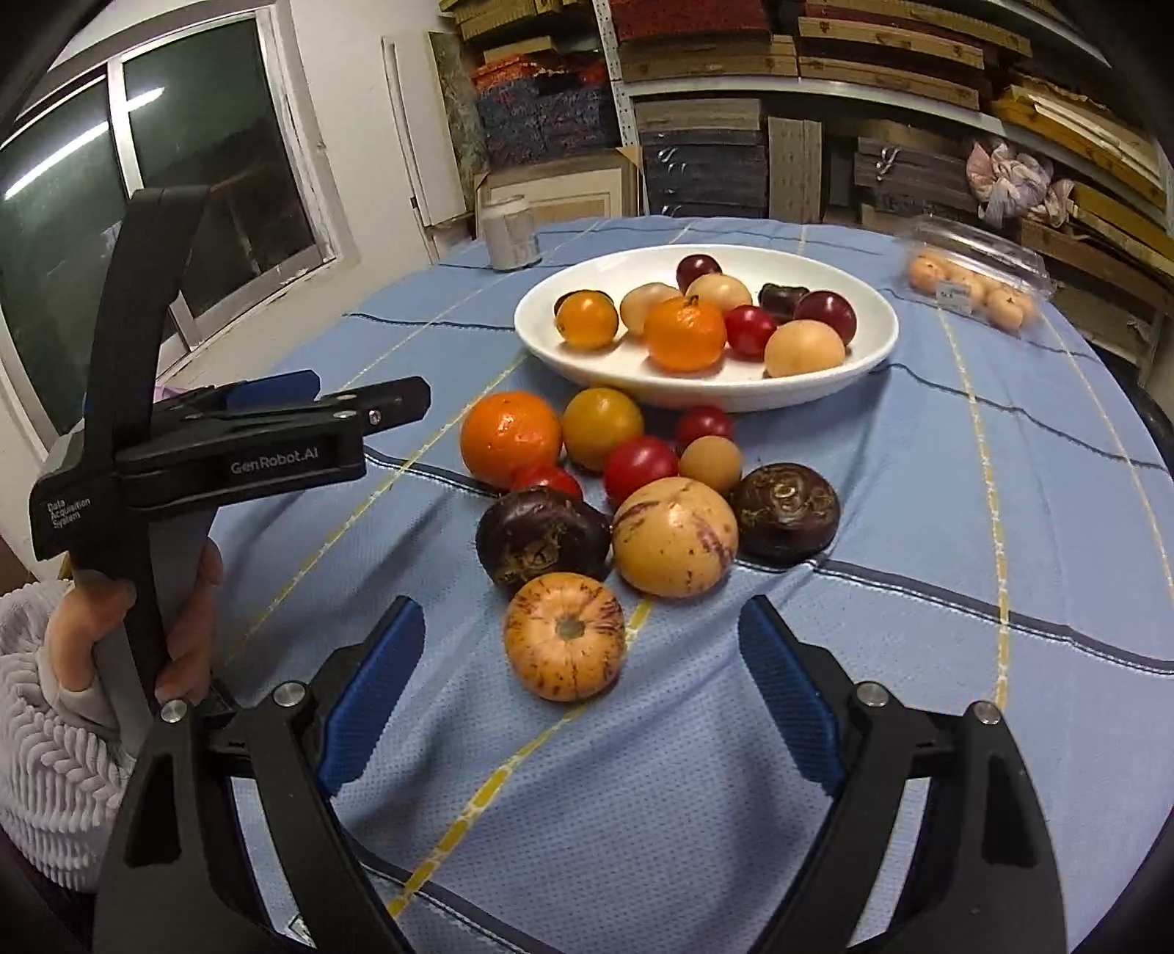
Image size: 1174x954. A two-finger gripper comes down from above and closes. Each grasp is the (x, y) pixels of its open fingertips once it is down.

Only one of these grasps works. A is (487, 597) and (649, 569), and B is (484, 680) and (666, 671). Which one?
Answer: B

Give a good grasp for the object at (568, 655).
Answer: [[490, 687], [655, 616]]

